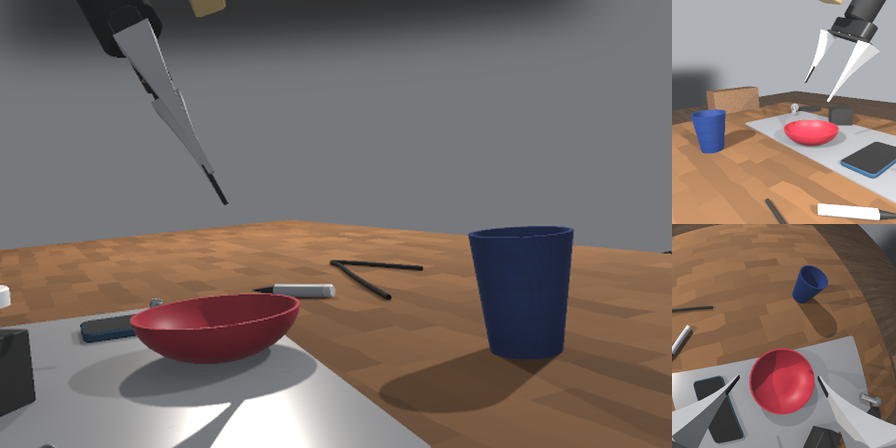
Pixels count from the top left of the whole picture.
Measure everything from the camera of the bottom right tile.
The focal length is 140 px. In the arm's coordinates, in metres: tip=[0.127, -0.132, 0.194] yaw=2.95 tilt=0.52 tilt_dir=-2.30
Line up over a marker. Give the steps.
Marker: pixel (678, 342)
Going straight down, the gripper lands at: (764, 377)
Error right in the image ≈ -0.197 m
Error up in the image ≈ 0.055 m
Image right, in the arm's axes = (cos(yaw), sin(yaw)) = (cos(2.95), sin(2.95)) = (-0.982, 0.190)
Image up, in the arm's axes = (-sin(yaw), cos(yaw)) = (-0.190, -0.982)
Move = error right × image right + error up × image up = -0.197 × (-0.982, 0.190) + 0.055 × (-0.190, -0.982) = (0.183, -0.091) m
New position = tip + move = (0.127, -0.132) + (0.183, -0.091) = (0.310, -0.223) m
Length of the move = √(0.183² + (-0.091)²) = 0.204 m
Lined up before moving (within 0.02 m)? 0.204 ≥ 0.02, so no
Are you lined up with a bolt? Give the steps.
Bolt: pixel (874, 401)
Going straight down, the gripper lands at: (764, 377)
Error right in the image ≈ 0.312 m
Error up in the image ≈ -0.089 m
Image right, in the arm's axes = (cos(yaw), sin(yaw)) = (cos(2.95), sin(2.95)) = (-0.982, 0.190)
Image up, in the arm's axes = (-sin(yaw), cos(yaw)) = (-0.190, -0.982)
Move = error right × image right + error up × image up = 0.312 × (-0.982, 0.190) + (-0.089) × (-0.190, -0.982) = (-0.289, 0.147) m
New position = tip + move = (0.127, -0.132) + (-0.289, 0.147) = (-0.162, 0.015) m
Length of the move = √((-0.289)² + 0.147²) = 0.324 m
Lined up (within 0.02 m)? 0.324 ≥ 0.02, so no
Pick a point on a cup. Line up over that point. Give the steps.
Cup: pixel (812, 279)
Going straight down, the gripper lands at: (764, 377)
Error right in the image ≈ 0.104 m
Error up in the image ≈ 0.241 m
Image right, in the arm's axes = (cos(yaw), sin(yaw)) = (cos(2.95), sin(2.95)) = (-0.982, 0.190)
Image up, in the arm's axes = (-sin(yaw), cos(yaw)) = (-0.190, -0.982)
Move = error right × image right + error up × image up = 0.104 × (-0.982, 0.190) + 0.241 × (-0.190, -0.982) = (-0.148, -0.217) m
New position = tip + move = (0.127, -0.132) + (-0.148, -0.217) = (-0.021, -0.349) m
Length of the move = √((-0.148)² + (-0.217)²) = 0.263 m
Lined up before moving (within 0.02 m)? 0.263 ≥ 0.02, so no
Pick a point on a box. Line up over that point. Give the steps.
Box: pixel (822, 439)
Going straight down, the gripper lands at: (764, 377)
Error right in the image ≈ 0.111 m
Error up in the image ≈ -0.136 m
Image right, in the arm's axes = (cos(yaw), sin(yaw)) = (cos(2.95), sin(2.95)) = (-0.982, 0.190)
Image up, in the arm's axes = (-sin(yaw), cos(yaw)) = (-0.190, -0.982)
Move = error right × image right + error up × image up = 0.111 × (-0.982, 0.190) + (-0.136) × (-0.190, -0.982) = (-0.083, 0.155) m
New position = tip + move = (0.127, -0.132) + (-0.083, 0.155) = (0.044, 0.023) m
Length of the move = √((-0.083)² + 0.155²) = 0.176 m
Lined up before moving (within 0.02 m)? 0.176 ≥ 0.02, so no
